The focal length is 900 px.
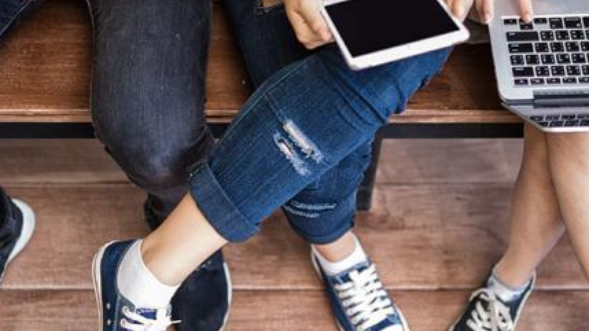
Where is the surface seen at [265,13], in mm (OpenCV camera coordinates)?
(-39, -210, 1244)

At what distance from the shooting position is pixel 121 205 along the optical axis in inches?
65.4

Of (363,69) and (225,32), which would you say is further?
(225,32)

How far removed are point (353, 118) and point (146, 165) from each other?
29cm

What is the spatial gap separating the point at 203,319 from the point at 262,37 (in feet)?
1.61

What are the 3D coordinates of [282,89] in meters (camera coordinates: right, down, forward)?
(-0.01, -0.09, 1.11)

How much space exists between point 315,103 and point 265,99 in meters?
0.06

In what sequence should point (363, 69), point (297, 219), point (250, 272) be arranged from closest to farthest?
point (363, 69)
point (297, 219)
point (250, 272)

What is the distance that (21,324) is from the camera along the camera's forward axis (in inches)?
59.9

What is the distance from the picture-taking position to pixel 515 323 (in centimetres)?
145

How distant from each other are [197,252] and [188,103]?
0.19m

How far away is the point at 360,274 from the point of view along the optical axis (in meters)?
1.45

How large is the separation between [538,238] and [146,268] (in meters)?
0.59

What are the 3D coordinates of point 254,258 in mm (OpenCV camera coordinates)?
(-68, 162, 1584)

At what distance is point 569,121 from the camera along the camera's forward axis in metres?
1.09

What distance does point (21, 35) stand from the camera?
1.33 meters

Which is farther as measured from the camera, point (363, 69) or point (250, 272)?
point (250, 272)

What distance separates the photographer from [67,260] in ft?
5.24

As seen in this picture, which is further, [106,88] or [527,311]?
[527,311]

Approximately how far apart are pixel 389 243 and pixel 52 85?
64cm

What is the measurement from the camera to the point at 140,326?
123 cm

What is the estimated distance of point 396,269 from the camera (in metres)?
1.56

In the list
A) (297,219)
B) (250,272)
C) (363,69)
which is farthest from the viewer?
(250,272)
